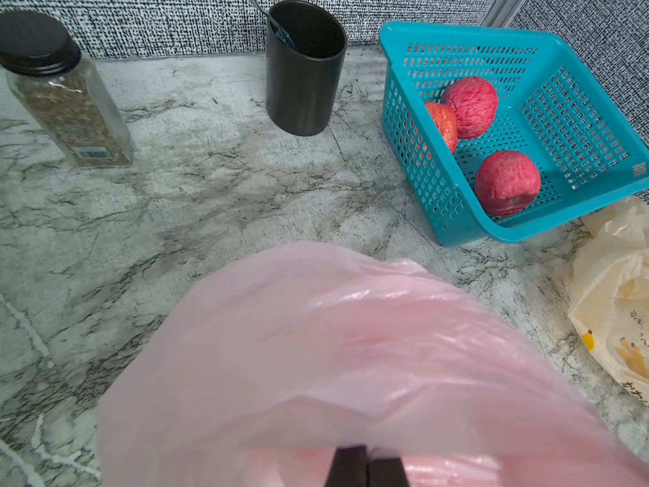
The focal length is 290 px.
Question: I want the one farther from the camera, the spot at pixel 182,219 or the spot at pixel 538,299.
Answer: the spot at pixel 538,299

Question: distance camera the spot at pixel 149,68
In millimetres, please. A rough figure will do.
Answer: Depth: 344 millimeters.

Question: If you stretched a string from the spot at pixel 538,299 straight to the spot at pixel 562,306, how long would it be in millimetres? A rough figure will do.
Answer: It's about 40 millimeters.

Question: Work out how far the spot at pixel 636,378 is from the camera's viewpoint. In millimetres, please. A rough figure will do.
Answer: 262 millimeters from the camera.

Question: Let me know the depth of the spot at pixel 562,306. In millimetres, please. A rough figure will do.
Answer: Looks like 335 millimeters.

